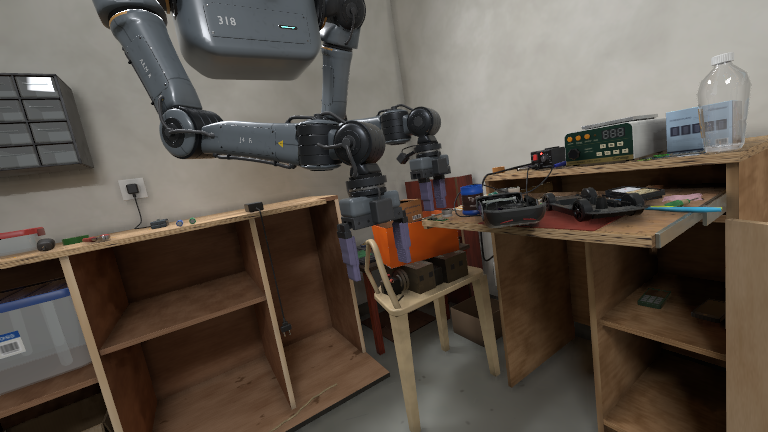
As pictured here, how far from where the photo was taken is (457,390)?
1127mm

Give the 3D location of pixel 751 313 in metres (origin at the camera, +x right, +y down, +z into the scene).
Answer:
(0.634, 0.168, 0.531)

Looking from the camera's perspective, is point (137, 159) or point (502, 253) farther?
point (137, 159)

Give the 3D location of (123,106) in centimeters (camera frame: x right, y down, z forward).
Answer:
(-105.2, -44.2, 124.5)

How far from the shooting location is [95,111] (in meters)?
1.201

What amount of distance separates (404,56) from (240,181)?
121.8 centimetres

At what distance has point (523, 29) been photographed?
1.253 meters

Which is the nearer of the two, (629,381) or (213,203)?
(629,381)

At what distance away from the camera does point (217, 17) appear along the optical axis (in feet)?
2.155

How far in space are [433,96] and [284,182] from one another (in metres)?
0.956

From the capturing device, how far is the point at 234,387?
1327 millimetres

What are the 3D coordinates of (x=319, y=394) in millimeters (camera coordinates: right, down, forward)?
(-249, 688, 1188)

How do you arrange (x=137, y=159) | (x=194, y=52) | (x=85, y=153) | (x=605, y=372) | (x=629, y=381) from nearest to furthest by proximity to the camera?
1. (x=194, y=52)
2. (x=605, y=372)
3. (x=629, y=381)
4. (x=85, y=153)
5. (x=137, y=159)

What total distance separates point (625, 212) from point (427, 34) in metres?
1.541

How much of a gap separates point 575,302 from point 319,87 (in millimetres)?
1607

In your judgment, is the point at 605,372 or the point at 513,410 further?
the point at 513,410

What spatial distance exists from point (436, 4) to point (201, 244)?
1654mm

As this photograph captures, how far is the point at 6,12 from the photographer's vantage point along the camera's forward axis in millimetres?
1071

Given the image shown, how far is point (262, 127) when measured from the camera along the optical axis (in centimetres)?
54.5

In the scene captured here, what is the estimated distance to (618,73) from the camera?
3.359 ft

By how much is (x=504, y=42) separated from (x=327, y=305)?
5.083 ft

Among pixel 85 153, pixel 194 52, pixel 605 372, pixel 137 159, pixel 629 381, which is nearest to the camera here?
pixel 194 52

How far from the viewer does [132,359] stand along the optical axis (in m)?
1.123
